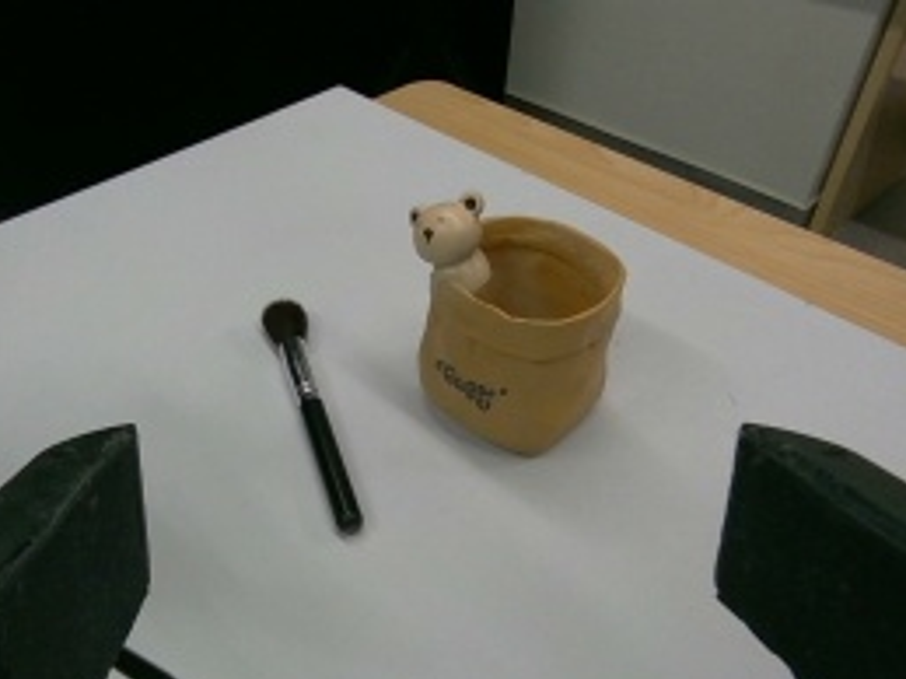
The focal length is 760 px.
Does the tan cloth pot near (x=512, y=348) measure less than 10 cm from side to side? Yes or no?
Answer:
yes
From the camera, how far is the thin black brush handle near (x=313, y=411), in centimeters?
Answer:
35.2 cm
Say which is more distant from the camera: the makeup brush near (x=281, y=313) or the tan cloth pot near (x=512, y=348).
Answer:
the makeup brush
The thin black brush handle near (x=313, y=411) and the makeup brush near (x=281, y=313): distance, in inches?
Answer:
2.8 in
